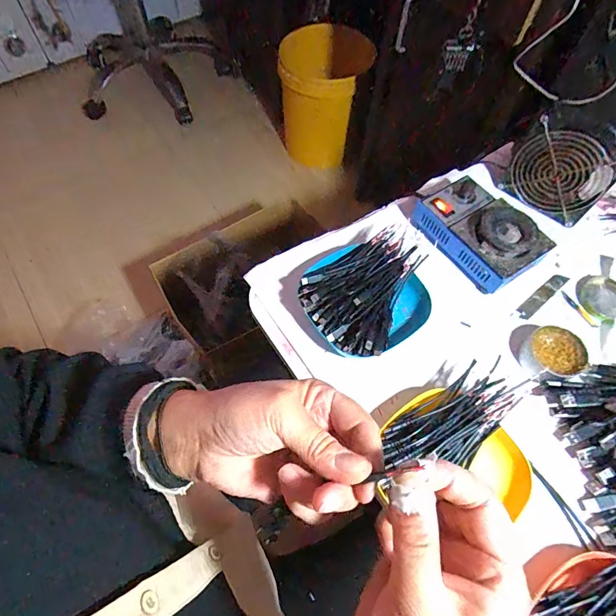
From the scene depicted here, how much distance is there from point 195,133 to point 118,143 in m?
0.299

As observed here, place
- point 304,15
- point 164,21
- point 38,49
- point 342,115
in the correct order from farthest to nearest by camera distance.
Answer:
1. point 164,21
2. point 38,49
3. point 342,115
4. point 304,15

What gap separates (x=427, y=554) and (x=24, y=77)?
6.322 feet

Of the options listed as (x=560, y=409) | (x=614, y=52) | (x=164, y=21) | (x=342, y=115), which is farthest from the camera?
(x=164, y=21)

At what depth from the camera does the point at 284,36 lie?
1208 millimetres

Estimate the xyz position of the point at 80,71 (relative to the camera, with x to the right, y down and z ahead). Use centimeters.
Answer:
(-86.5, -89.1, 155.8)

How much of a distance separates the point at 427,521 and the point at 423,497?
10 millimetres

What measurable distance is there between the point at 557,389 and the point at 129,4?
1.740 meters

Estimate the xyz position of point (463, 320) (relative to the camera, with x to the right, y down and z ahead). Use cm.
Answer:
(19.0, 1.7, 50.4)

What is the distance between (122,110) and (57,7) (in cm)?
32.3

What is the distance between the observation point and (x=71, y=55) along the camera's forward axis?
151.6cm

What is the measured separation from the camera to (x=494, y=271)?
0.505m

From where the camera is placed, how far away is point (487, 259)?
508 mm

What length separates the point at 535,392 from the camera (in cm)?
45.5

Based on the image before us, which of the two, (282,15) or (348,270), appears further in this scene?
(282,15)

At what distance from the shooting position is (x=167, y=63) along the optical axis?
1.370 m

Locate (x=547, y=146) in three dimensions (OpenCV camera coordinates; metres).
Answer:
(0.304, -0.202, 0.547)

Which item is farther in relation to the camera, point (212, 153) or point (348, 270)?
point (212, 153)

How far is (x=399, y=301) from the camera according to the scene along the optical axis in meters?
0.493

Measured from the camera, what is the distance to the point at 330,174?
145.8 centimetres

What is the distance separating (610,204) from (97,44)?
1.709 metres

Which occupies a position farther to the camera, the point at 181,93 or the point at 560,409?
the point at 181,93

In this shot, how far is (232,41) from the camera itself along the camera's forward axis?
1.334 metres
